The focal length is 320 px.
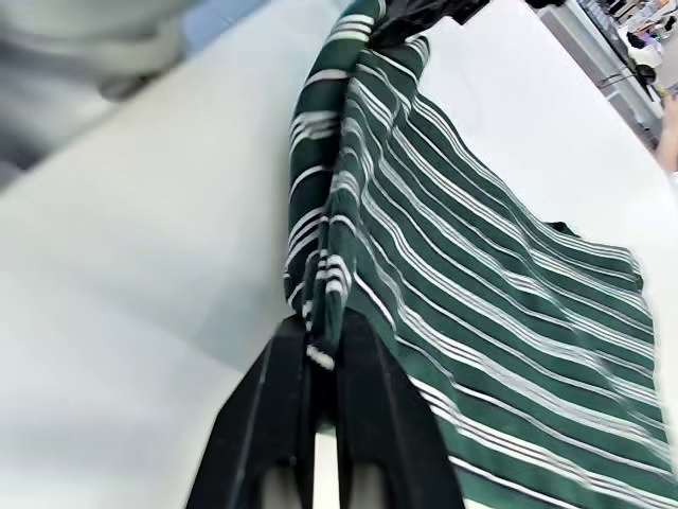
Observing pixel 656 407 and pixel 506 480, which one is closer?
pixel 506 480

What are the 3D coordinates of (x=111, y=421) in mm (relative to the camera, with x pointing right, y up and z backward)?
(-77, -49, -110)

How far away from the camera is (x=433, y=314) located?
0.18m

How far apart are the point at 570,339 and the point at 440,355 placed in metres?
0.13

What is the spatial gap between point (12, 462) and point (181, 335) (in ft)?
0.20

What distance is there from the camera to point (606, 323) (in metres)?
0.27

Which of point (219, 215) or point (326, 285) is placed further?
point (219, 215)

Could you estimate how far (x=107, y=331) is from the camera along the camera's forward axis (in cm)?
11.7

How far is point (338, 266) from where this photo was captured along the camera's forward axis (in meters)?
0.08

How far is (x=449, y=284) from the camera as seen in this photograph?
0.20 metres

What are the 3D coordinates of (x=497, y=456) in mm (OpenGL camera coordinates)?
(81, -89, -161)

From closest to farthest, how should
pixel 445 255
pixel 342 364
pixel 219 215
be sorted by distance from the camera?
pixel 342 364
pixel 219 215
pixel 445 255

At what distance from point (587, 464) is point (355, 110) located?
0.775 feet

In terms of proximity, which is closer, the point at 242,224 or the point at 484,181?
the point at 242,224

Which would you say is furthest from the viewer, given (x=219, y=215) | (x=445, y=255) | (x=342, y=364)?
(x=445, y=255)

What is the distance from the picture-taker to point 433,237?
0.20m

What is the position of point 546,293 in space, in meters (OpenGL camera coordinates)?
(0.159, -0.011, -0.243)

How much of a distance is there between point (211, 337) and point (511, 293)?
0.20 m

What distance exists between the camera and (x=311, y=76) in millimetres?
153

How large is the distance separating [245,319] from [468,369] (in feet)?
0.40

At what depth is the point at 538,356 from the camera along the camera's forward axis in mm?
210

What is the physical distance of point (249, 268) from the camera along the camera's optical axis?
0.480 ft

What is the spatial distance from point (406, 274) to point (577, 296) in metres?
0.18
